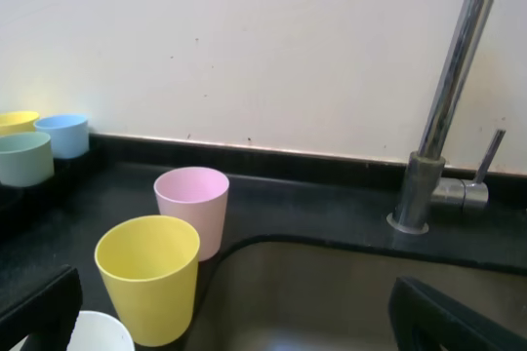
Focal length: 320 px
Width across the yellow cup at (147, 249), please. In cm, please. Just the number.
6.6
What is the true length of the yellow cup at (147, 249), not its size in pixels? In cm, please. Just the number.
9.9
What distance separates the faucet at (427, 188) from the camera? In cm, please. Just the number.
35.5
